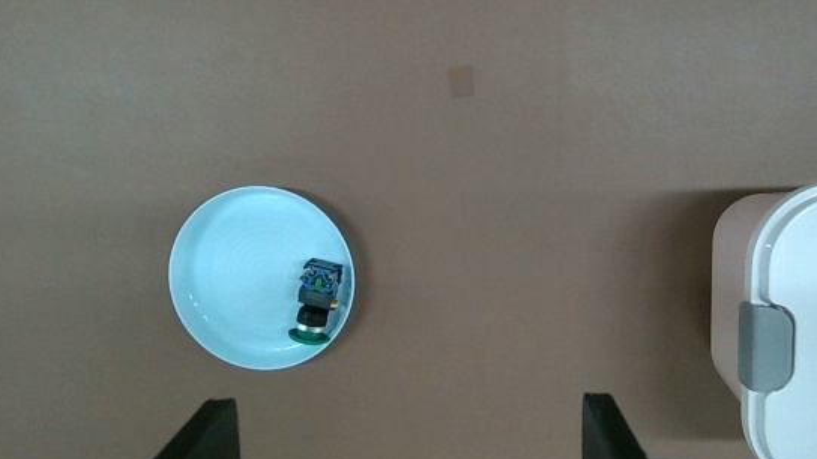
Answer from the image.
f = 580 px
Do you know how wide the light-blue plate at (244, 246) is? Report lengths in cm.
around 18.5 centimetres
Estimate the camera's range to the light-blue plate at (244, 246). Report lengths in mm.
around 584 millimetres
